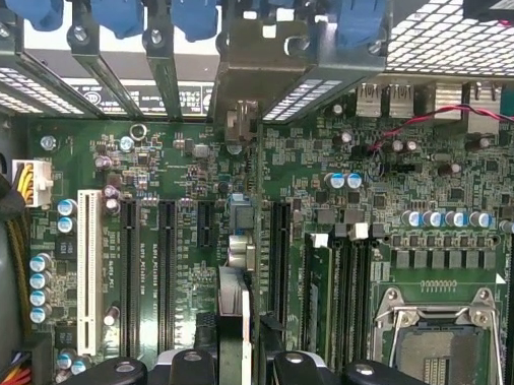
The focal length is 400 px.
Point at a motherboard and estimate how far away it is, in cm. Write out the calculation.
Location: (368, 228)
Edges: (32, 282), (513, 243)
Size in the image = √((513 - 32)² + (282 - 243)²) = 483 px
True size ≈ 27.3 cm
Distance = focal length · true size / size in the image = 400 · 27.3 / 483 = 22.6 cm
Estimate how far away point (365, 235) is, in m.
0.208
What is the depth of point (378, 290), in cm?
22.8
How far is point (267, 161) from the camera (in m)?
0.222
